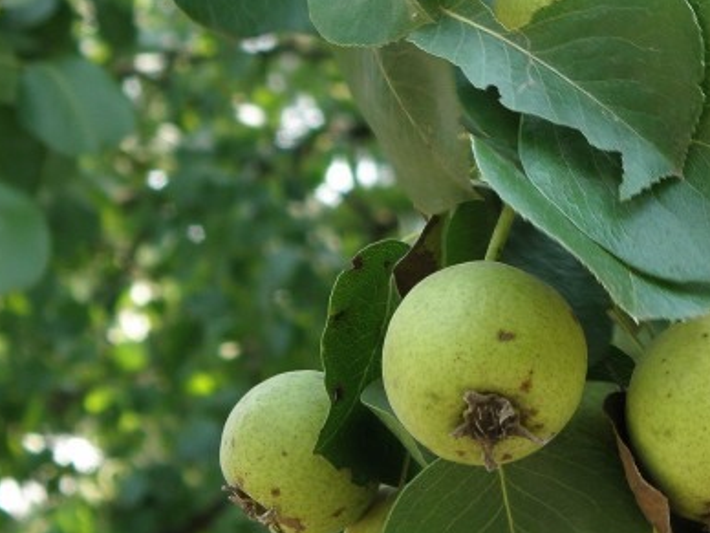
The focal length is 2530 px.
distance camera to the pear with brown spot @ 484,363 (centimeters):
40.2
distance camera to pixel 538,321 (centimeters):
41.1
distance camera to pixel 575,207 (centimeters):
41.6
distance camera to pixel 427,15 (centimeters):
43.9
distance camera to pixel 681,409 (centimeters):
41.1
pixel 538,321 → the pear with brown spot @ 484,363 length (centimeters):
1.3
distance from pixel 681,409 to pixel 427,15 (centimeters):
8.2
